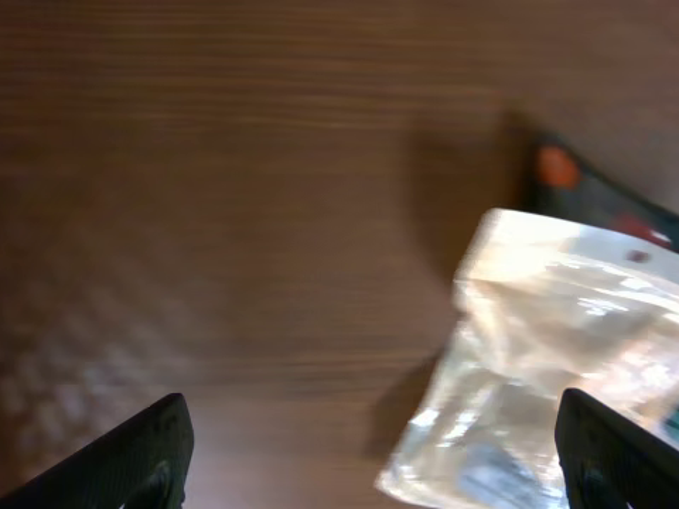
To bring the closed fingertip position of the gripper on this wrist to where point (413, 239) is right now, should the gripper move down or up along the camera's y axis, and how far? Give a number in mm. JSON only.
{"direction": "up", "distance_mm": 43}

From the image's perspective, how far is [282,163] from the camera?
10.33 inches

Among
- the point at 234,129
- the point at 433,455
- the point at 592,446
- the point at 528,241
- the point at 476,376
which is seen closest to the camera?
the point at 592,446

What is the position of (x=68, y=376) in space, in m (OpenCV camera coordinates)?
(-0.179, 0.081, 0.318)

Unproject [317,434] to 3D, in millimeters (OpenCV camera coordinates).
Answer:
(-14, 123, 315)

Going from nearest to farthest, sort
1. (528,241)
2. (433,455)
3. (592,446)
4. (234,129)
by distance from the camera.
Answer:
1. (592,446)
2. (528,241)
3. (234,129)
4. (433,455)

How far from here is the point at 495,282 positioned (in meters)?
0.247

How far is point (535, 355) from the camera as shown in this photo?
244 millimetres

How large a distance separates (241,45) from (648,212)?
0.805ft

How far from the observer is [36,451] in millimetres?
340

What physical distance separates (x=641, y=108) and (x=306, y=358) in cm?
24.4

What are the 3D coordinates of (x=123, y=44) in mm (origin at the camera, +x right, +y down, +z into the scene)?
(-114, -111, 252)

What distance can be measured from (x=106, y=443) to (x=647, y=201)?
11.09 inches

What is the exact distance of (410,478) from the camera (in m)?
0.306

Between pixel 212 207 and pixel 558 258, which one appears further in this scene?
pixel 212 207

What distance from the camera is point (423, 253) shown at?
27.1 centimetres

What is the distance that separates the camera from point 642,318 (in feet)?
0.771

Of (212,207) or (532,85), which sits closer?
(532,85)

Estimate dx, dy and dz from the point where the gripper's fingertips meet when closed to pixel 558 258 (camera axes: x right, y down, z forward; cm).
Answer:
(11.0, -3.2, 14.1)

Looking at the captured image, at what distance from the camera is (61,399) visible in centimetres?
32.4

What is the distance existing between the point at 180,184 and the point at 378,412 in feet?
0.623

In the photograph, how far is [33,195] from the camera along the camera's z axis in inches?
11.11

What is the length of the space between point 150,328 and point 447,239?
0.195m

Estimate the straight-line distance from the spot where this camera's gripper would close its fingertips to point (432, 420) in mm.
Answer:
227

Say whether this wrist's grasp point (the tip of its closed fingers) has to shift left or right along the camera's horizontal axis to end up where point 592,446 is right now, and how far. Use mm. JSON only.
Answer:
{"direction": "right", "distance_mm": 37}

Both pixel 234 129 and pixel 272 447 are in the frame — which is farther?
pixel 272 447

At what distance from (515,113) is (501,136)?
1.4cm
